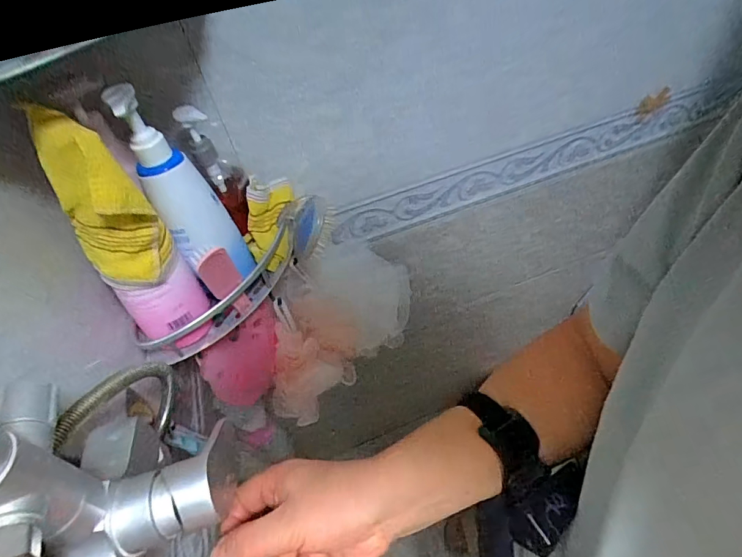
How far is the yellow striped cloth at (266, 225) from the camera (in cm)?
48.9
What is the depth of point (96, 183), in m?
0.31
